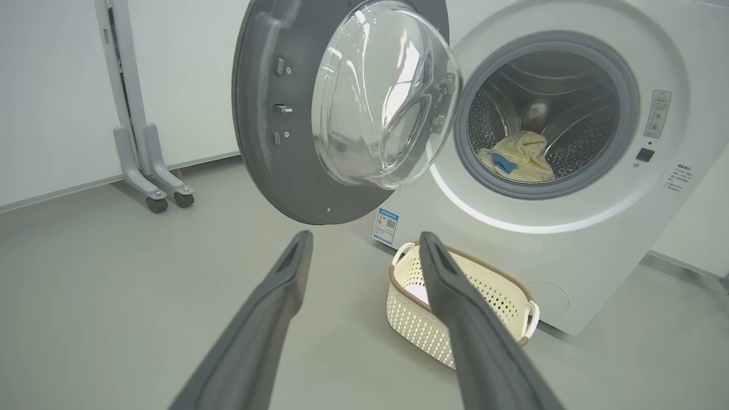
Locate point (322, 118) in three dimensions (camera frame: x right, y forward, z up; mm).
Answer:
(-53, 360, 104)

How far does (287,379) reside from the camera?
48.2 cm

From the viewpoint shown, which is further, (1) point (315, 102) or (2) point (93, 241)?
(2) point (93, 241)

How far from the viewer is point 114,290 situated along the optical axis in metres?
0.571

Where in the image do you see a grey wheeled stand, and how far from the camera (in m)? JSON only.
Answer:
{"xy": [143, 164], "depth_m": 0.843}

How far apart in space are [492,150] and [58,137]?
1130mm

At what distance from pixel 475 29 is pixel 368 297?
0.625 m

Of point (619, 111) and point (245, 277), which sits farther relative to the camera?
point (245, 277)

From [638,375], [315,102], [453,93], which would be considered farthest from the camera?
[638,375]

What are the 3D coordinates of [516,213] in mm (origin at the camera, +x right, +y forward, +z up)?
(347, 624, -34)

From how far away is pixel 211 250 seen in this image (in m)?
0.731

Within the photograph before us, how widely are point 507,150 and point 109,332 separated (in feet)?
3.213

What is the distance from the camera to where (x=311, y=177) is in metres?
0.403

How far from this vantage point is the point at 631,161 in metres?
0.483

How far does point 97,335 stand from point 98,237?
332 millimetres

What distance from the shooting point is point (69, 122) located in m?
0.667

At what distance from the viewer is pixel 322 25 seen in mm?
310

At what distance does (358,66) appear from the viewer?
13.68 inches

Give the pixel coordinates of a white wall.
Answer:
(52, 86)
